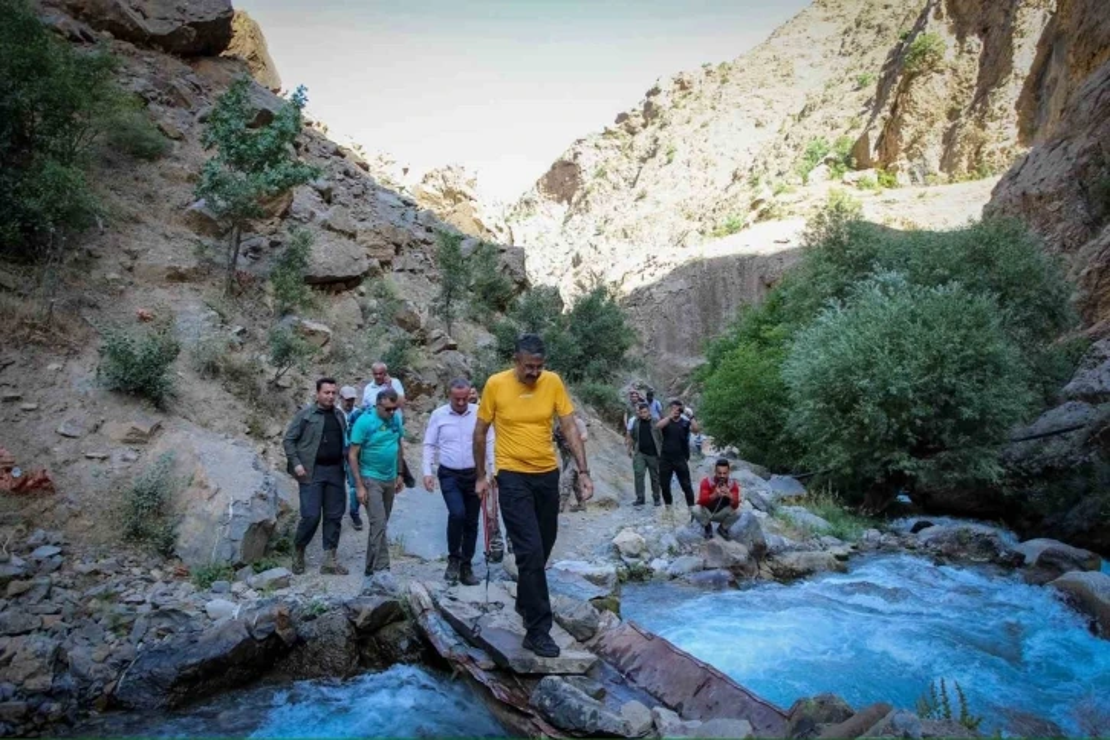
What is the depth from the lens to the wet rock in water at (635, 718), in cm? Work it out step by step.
Edges: (635, 699), (635, 737)
Real span parallel to the image plane ≈ 23.4 cm
Apparent span = 737 - 699 = 38 px
Focal length ≈ 640 px
Distance from the camera = focal length × real span / apparent span = 640 × 23.4 / 38 = 394.1 cm
